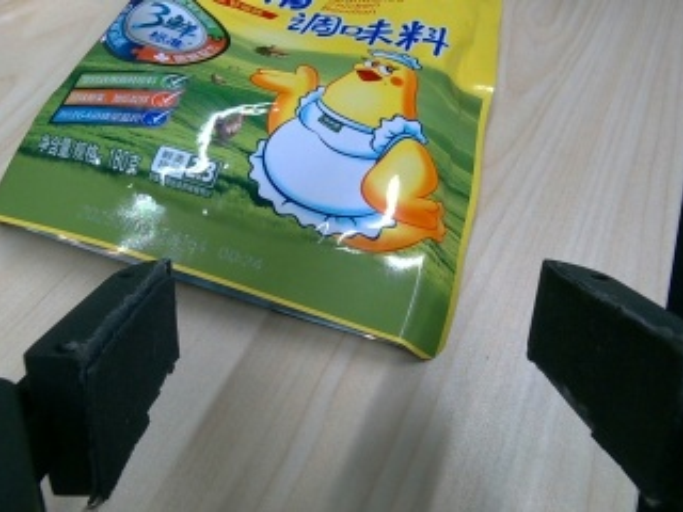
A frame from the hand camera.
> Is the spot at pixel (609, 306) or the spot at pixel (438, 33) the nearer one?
The spot at pixel (609, 306)
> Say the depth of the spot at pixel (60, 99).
Approximately 14.0cm
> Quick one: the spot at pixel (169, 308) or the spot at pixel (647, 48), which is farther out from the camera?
The spot at pixel (647, 48)
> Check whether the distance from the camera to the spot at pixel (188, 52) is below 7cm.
Nope
